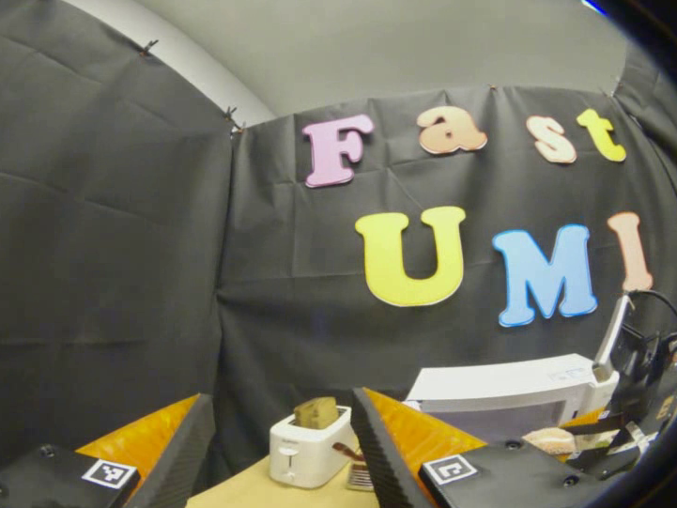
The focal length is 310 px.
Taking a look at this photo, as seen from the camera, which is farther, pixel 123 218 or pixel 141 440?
pixel 123 218

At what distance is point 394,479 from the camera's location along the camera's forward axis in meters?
0.069

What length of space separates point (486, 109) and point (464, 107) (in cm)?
9.8

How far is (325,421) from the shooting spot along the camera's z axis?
550 mm

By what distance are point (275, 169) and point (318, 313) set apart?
0.676m

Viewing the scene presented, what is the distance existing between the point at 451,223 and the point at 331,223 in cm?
39.1

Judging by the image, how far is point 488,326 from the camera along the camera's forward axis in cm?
77.7

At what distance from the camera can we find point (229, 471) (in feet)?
2.696

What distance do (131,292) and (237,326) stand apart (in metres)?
0.398

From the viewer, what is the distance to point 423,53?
2000mm

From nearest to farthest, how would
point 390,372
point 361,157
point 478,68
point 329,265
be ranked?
1. point 390,372
2. point 329,265
3. point 361,157
4. point 478,68

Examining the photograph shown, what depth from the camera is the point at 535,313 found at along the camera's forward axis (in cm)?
74.3

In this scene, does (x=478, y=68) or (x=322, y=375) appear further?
(x=478, y=68)

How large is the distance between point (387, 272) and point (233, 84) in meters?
2.538

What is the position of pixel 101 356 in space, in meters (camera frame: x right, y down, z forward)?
(-0.563, 0.288, 0.523)

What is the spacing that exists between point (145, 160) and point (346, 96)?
7.973 ft

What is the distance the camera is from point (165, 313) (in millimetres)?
751

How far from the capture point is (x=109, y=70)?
1.957ft

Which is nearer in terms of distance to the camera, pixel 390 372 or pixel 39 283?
pixel 39 283

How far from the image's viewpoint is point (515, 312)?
764 millimetres

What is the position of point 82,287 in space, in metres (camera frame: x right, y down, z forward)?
(-0.600, 0.089, 0.516)

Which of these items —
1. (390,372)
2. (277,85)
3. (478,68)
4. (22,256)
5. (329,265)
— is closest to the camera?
(22,256)

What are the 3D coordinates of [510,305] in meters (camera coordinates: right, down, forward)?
(0.516, 0.163, 0.774)
